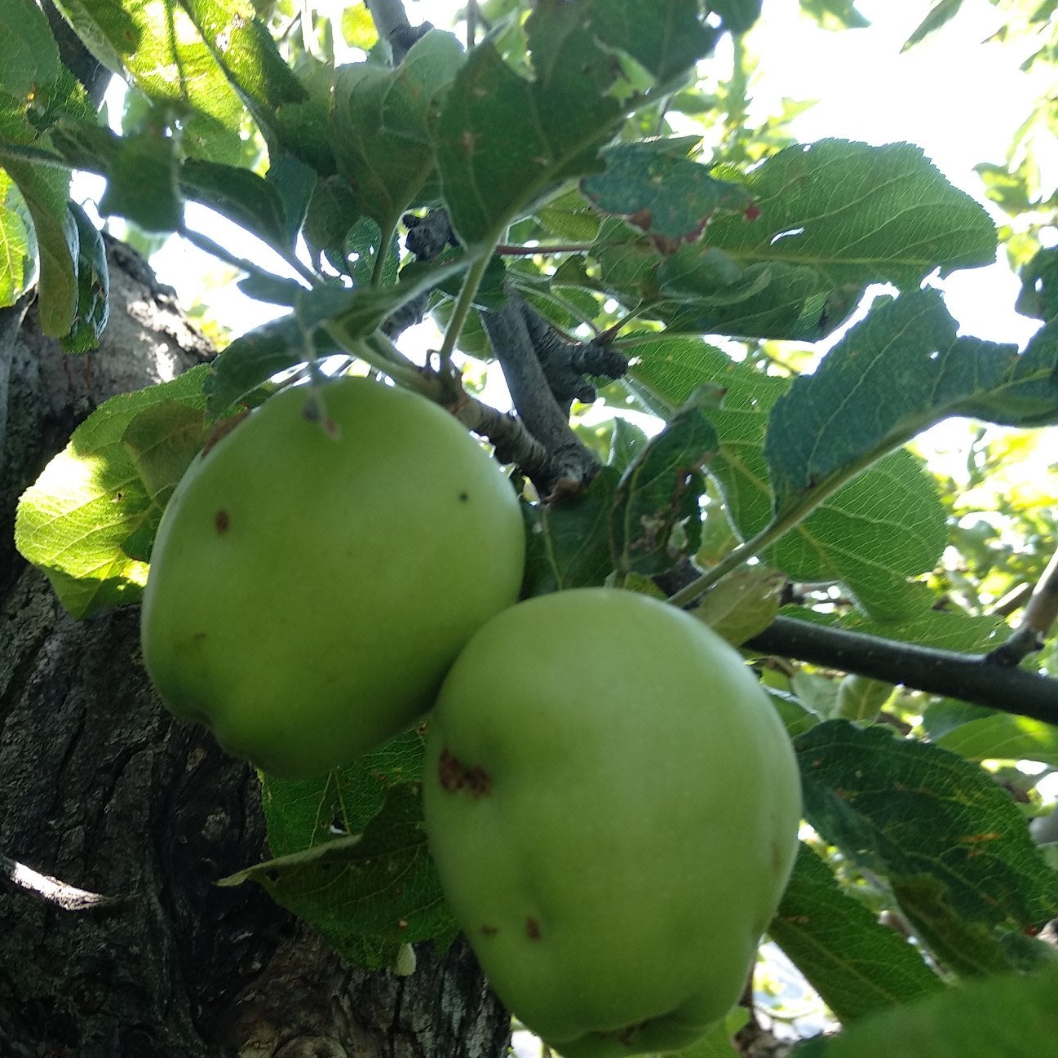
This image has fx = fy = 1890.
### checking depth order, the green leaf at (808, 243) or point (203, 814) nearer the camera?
The green leaf at (808, 243).

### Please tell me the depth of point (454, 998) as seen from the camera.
44.1 centimeters.

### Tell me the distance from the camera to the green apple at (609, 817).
27.9 centimeters.

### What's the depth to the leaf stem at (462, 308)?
32.8 centimeters.

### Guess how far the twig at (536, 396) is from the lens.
37.6 centimeters.

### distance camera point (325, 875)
35.8 centimeters.

